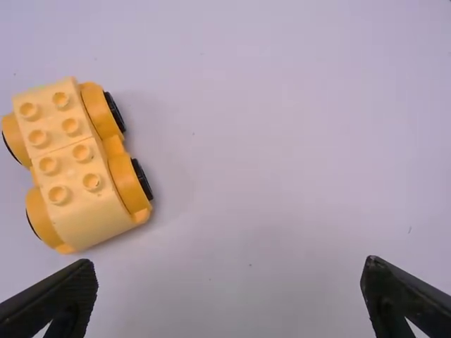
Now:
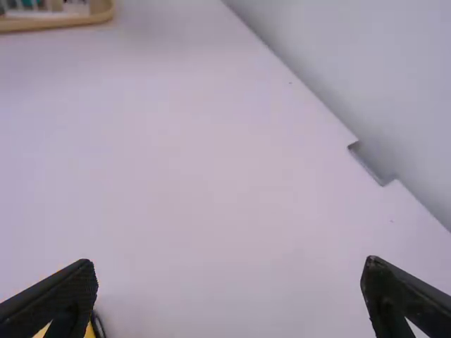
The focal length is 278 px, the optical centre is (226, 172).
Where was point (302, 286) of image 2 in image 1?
[341, 106]
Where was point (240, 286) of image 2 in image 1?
[269, 99]
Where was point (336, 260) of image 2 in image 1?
[385, 86]
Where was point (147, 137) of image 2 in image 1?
out of view
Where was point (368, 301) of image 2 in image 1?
on the gripper
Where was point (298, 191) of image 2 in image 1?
[347, 10]
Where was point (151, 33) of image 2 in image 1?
out of view
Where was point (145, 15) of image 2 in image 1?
out of view
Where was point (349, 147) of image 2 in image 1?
out of view
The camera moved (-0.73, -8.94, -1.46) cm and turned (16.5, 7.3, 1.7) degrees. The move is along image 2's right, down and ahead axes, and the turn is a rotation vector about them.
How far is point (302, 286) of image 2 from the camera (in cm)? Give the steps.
In image 1: (341, 106)
Lens distortion: small
Corrected for the turn = (341, 106) rotated by (-16.5, -7.3, -1.7) degrees = (298, 186)
Disparity in y = 186 − 286 = -100 px
Pixels from centre = 186 − 172 = 14 px
Depth = (focal length × move down − pixels from centre × move ahead) ÷ disparity = (278 × (-8.94) − 14 × (-1.46)) ÷ (-100) = (-2485.32 − (-20.44)) ÷ (-100) = -2464.88 ÷ (-100) = 24.6 cm
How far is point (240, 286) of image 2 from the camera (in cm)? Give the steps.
In image 1: (269, 99)
Lens distortion: small
Corrected for the turn = (269, 99) rotated by (-16.5, -7.3, -1.7) degrees = (231, 180)
Disparity in y = 180 − 286 = -106 px
Pixels from centre = 180 − 172 = 8 px
Depth = (focal length × move down − pixels from centre × move ahead) ÷ disparity = (278 × (-8.94) − 8 × (-1.46)) ÷ (-106) = (-2485.32 − (-11.68)) ÷ (-106) = -2473.64 ÷ (-106) = 23.3 cm
